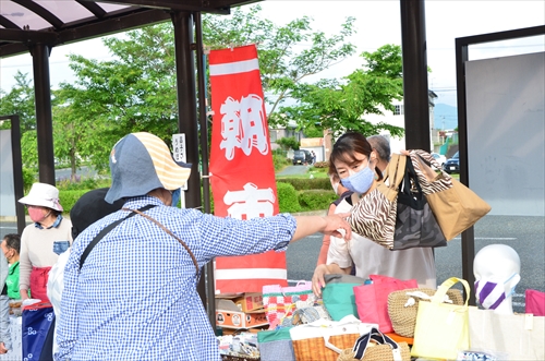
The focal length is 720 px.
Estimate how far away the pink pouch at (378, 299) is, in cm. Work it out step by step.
Opposite edges: (353, 287), (417, 287)
Actual size ≈ 30.9 cm
Size in pixels = 417 - 353 = 64 px
Distance = focal length * actual size / size in pixels = 720 * 30.9 / 64 = 347.6 cm
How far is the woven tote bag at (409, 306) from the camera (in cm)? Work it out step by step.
Opposite edges: (387, 312), (463, 303)
Actual size ≈ 35.2 cm
Size in pixels = sqrt((463 - 387)^2 + (312 - 303)^2) = 77 px
Distance = focal length * actual size / size in pixels = 720 * 35.2 / 77 = 329.1 cm
